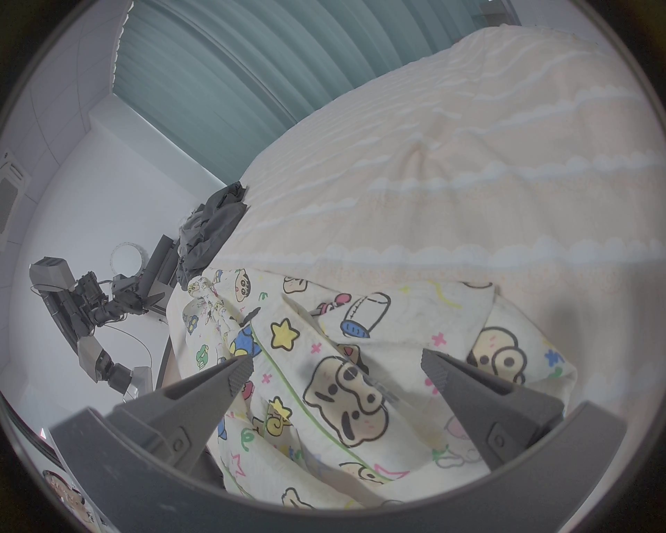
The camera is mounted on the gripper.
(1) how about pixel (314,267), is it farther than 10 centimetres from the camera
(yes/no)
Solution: yes
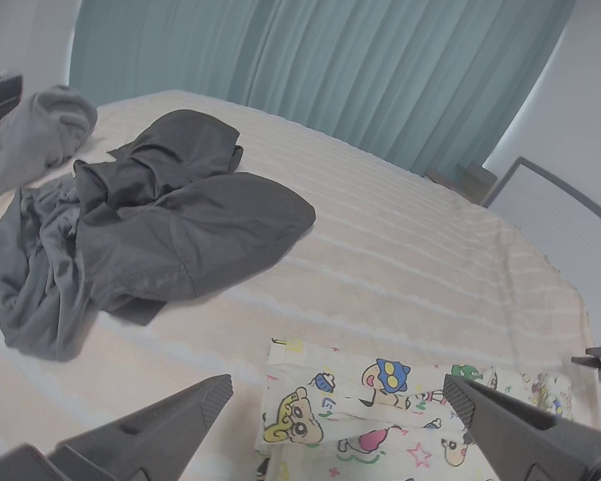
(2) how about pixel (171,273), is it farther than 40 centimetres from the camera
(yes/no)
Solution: no
